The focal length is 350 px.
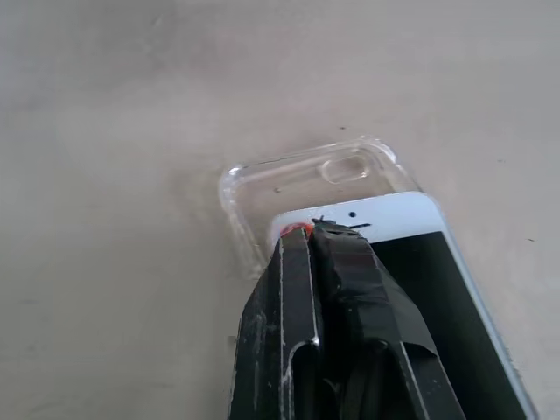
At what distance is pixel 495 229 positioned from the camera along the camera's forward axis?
0.128 metres

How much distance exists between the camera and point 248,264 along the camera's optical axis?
0.363 feet

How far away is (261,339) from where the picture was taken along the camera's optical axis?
5.7 centimetres

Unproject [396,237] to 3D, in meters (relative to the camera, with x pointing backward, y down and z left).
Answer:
(-0.113, 0.009, -0.039)

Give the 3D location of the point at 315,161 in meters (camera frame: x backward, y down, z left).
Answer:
(-0.135, -0.019, -0.015)

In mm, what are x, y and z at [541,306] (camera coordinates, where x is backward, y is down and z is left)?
(-115, 33, -89)

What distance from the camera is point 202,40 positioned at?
6.15 inches

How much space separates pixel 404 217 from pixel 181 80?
4.14 inches

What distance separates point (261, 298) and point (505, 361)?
0.078 metres

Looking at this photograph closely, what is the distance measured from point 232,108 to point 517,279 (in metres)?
0.124

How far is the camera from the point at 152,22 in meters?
0.158

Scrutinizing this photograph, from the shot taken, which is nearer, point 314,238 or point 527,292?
point 314,238

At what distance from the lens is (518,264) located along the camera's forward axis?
12.2 cm

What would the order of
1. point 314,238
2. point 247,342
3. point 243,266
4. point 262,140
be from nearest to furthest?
point 247,342, point 314,238, point 243,266, point 262,140

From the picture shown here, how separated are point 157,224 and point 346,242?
0.067 m

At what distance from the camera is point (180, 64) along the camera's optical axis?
0.489 feet

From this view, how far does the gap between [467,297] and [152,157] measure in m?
0.115

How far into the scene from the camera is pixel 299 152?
5.30 inches

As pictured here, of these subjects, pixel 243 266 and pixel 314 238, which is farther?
pixel 243 266

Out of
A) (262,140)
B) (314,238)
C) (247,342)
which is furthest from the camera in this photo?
(262,140)

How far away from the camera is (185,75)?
0.147 metres
